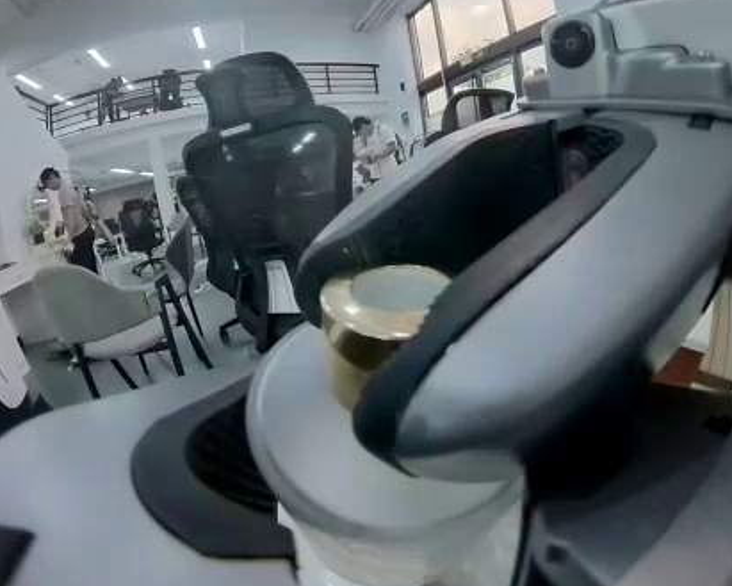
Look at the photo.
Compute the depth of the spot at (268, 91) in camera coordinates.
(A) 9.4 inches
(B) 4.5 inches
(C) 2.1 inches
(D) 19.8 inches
D

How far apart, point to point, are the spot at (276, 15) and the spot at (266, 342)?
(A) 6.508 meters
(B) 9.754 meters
A

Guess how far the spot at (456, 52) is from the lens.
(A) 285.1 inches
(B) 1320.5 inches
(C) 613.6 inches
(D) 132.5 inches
D

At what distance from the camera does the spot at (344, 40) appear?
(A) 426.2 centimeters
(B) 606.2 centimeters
A

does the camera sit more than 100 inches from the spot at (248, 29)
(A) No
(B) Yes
B

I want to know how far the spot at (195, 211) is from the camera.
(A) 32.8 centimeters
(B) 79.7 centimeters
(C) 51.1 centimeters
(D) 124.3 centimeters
D

